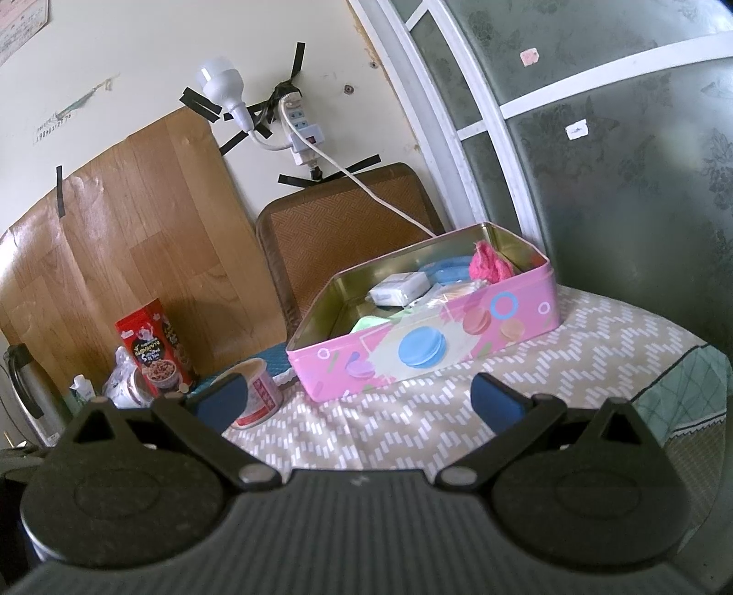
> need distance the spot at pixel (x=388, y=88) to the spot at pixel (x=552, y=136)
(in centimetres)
about 44.7 cm
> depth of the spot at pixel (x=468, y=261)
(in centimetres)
about 51.1 cm
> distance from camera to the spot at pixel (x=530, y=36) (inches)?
about 12.0 in
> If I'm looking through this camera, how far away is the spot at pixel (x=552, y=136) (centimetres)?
about 37.7 cm
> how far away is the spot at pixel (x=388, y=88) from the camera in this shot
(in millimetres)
about 684 mm
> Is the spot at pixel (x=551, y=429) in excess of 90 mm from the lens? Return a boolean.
false
